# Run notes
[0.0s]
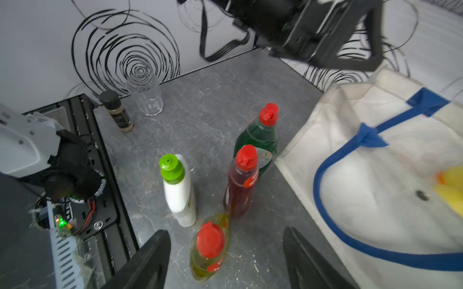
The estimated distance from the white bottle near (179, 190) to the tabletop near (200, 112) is 325 millimeters.
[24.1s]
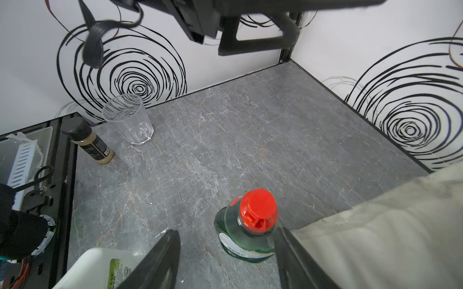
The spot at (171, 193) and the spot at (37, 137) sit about 410 millimeters from each other.
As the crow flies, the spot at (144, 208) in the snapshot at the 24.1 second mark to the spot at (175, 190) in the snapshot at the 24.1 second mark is 64 millimeters.
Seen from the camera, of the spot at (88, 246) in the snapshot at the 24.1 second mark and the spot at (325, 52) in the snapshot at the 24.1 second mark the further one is the spot at (325, 52) in the snapshot at the 24.1 second mark.
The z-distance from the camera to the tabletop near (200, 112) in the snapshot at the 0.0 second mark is 513 millimeters.
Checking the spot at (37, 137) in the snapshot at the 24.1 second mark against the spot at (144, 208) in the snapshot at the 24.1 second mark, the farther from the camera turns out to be the spot at (37, 137) in the snapshot at the 24.1 second mark.
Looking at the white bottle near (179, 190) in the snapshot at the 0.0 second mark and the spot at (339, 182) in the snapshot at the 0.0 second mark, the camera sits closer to the white bottle near (179, 190) in the snapshot at the 0.0 second mark.
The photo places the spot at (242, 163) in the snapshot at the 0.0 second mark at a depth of 210 millimeters.
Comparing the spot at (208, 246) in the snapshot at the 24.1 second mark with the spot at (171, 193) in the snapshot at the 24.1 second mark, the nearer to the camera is the spot at (208, 246) in the snapshot at the 24.1 second mark.
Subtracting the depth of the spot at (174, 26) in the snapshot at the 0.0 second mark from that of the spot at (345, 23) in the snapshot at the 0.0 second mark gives -410 millimeters.
